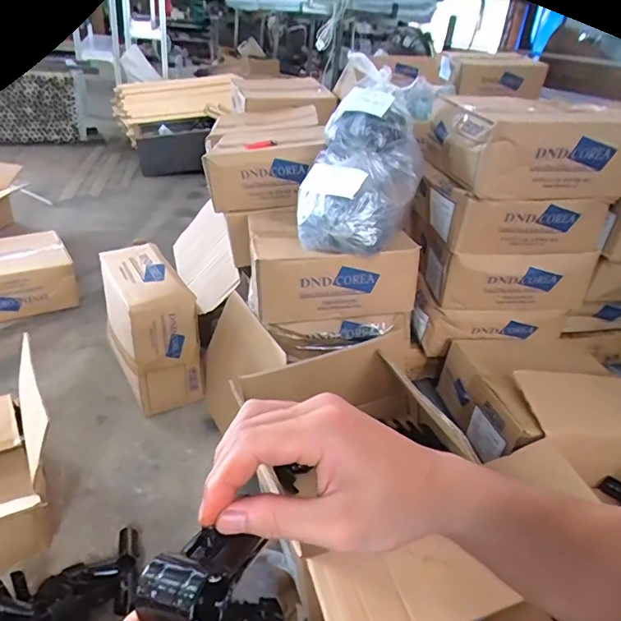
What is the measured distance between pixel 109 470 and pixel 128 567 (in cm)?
24.4

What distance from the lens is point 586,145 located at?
877mm

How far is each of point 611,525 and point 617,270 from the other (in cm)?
89.6

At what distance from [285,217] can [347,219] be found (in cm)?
27.9

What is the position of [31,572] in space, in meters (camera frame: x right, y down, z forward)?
(-0.442, 0.416, 0.779)

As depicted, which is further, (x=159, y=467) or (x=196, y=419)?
(x=196, y=419)

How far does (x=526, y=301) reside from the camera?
104.0 cm

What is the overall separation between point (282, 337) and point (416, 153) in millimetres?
484

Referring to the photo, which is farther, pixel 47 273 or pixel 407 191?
pixel 47 273

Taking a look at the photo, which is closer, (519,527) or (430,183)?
(519,527)

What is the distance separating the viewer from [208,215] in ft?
4.664

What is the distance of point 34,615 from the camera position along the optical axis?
64.5cm

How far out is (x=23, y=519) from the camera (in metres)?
0.771

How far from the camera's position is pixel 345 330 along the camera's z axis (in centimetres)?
102.4

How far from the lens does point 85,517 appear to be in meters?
0.877

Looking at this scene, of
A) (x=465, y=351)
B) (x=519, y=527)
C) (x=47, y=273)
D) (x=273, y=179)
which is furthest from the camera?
(x=47, y=273)

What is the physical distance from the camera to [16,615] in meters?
0.662

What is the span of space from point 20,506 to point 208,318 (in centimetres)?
71.7

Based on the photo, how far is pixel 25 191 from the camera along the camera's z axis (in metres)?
2.508

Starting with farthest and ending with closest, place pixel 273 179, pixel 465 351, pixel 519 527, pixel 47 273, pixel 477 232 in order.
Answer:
pixel 47 273
pixel 273 179
pixel 465 351
pixel 477 232
pixel 519 527

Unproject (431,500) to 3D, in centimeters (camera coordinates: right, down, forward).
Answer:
(6.5, 10.3, 26.5)

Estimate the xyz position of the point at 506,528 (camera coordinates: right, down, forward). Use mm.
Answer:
(111, 123, 278)

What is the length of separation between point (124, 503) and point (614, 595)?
82.2 centimetres
